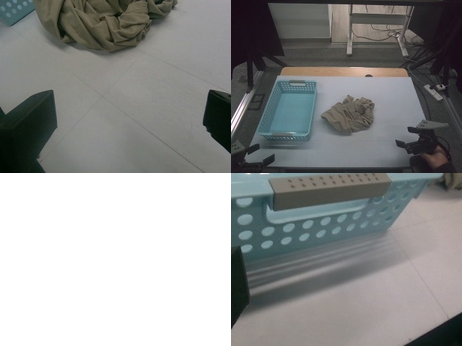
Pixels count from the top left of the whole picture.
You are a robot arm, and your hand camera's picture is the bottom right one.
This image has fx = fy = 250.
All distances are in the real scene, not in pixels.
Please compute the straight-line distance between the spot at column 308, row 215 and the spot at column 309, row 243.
Straight-line distance, the spot at column 308, row 215 to the spot at column 309, row 243: 3.9 centimeters.
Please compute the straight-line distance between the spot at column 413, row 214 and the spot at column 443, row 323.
Straight-line distance, the spot at column 413, row 214 to the spot at column 443, row 323: 13.4 centimeters.
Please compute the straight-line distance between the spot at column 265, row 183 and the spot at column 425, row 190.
Straight-line distance, the spot at column 265, row 183 to the spot at column 425, row 190: 25.0 centimeters.
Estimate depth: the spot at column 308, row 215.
The range from the camera to the spot at column 308, row 215 is 17.6 centimeters.
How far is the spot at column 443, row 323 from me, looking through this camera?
From the viewpoint of this photo, the spot at column 443, row 323 is 21.9 centimeters away.
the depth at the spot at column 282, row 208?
Seen from the camera, the spot at column 282, row 208 lies at a depth of 14.0 centimeters.
